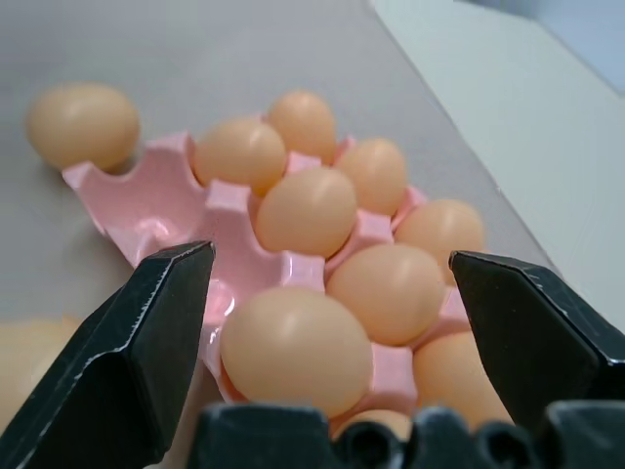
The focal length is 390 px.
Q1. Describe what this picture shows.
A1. Between two black gripper fingers, a pink carton holds several light brown eggs on a grey surface, with a couple more eggs lying outside it on the left.

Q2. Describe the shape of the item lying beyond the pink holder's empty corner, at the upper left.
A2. Rounded oval

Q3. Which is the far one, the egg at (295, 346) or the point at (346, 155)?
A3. The point at (346, 155)

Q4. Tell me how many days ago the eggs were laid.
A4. The photo can't show how long ago the eggs were laid.

